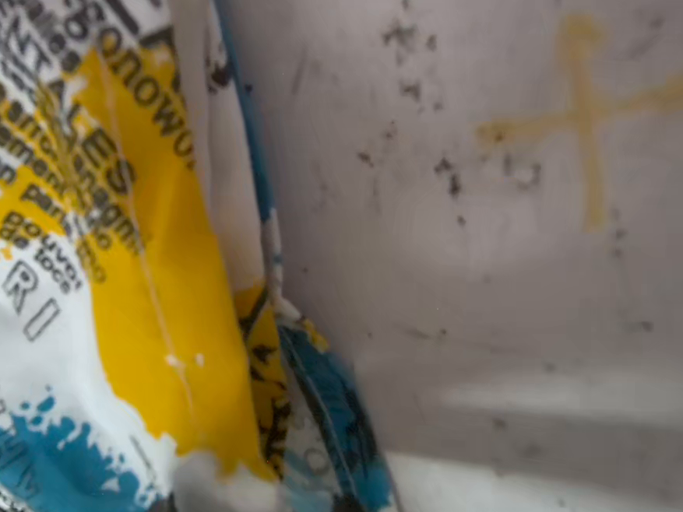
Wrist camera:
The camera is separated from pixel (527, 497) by 103 millimeters.
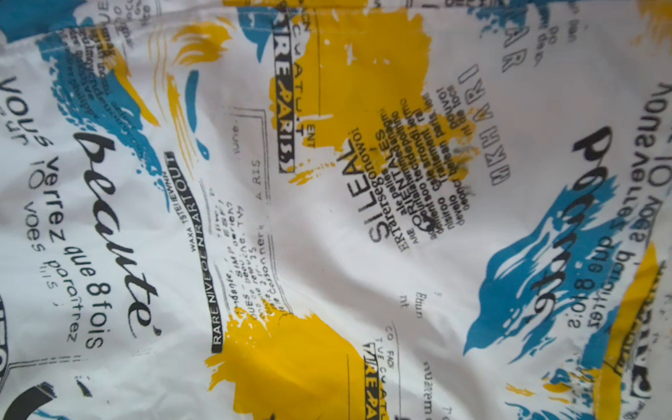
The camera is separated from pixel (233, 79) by 150 millimeters.
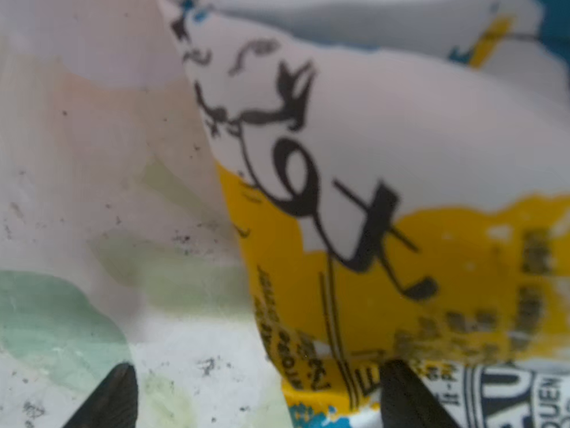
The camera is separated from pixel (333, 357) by 91 millimeters.
